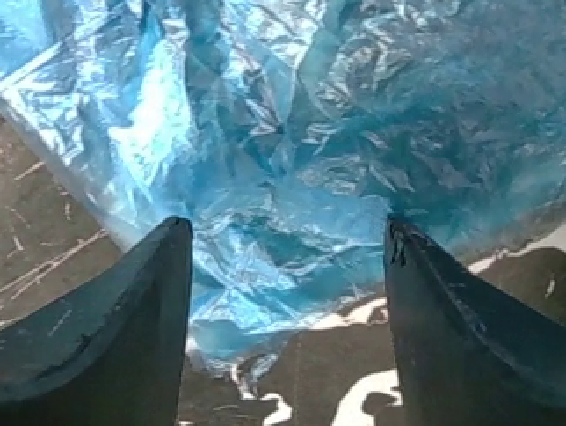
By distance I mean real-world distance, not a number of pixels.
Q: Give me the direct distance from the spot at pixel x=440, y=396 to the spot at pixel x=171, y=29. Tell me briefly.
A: Approximately 8.5 centimeters.
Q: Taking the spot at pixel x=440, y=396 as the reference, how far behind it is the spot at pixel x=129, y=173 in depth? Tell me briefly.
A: 5.9 centimeters farther.
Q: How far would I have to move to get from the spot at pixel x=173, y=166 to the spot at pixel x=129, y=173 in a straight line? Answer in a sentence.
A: It comes to 1.2 centimeters.
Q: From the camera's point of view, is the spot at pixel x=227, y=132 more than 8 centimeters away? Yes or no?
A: yes
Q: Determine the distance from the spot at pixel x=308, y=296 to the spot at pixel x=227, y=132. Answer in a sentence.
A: They're about 4.6 centimeters apart.
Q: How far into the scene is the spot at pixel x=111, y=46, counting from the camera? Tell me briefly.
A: Around 14.0 centimeters.
